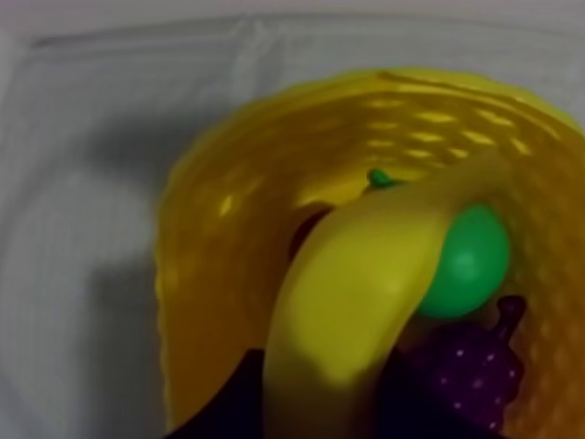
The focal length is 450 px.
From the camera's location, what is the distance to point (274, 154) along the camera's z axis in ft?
0.679

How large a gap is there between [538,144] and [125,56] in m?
0.293

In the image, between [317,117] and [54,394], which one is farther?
[54,394]

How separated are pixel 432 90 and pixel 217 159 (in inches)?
3.79

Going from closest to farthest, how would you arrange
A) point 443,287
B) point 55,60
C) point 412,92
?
point 412,92
point 443,287
point 55,60

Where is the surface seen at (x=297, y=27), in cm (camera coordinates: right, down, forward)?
(0.3, -13.9, 30.7)

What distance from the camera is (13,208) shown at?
0.321 m

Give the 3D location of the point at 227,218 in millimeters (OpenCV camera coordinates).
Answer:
(-30, 0, 208)

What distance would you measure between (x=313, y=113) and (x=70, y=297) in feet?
0.767

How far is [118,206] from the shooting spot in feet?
1.006

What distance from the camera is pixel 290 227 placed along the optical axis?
0.790 feet

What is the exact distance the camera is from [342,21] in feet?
0.985

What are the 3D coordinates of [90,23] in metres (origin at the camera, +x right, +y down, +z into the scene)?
(-0.164, -0.158, 0.315)

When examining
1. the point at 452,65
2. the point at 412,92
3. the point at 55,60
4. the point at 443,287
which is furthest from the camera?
the point at 55,60

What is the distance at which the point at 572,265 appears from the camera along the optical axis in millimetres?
173

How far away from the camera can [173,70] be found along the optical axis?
311mm

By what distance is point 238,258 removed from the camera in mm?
217

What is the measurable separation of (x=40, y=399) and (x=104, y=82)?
25.8 cm

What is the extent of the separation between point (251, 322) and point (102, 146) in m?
0.185

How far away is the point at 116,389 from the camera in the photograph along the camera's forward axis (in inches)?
11.61

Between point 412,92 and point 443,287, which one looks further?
point 443,287

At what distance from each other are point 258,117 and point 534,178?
128mm
